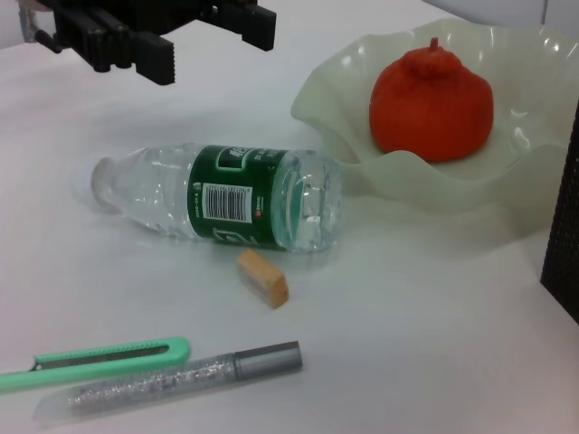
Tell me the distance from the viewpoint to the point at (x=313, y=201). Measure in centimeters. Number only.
31.3
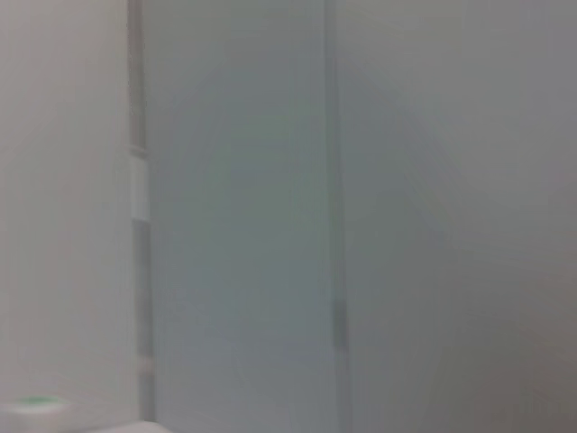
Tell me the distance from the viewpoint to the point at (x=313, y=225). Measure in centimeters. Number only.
61.3
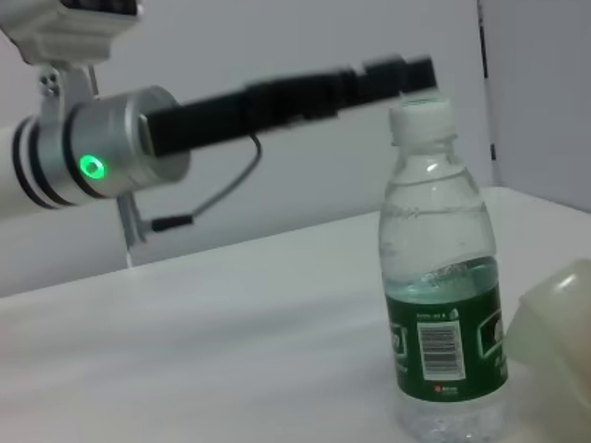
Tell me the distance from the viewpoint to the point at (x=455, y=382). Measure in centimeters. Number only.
44.2
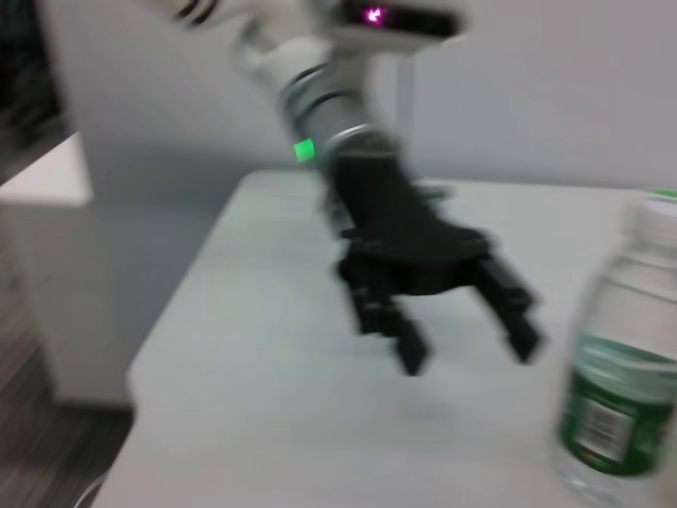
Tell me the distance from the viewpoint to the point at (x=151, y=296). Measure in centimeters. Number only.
92.9
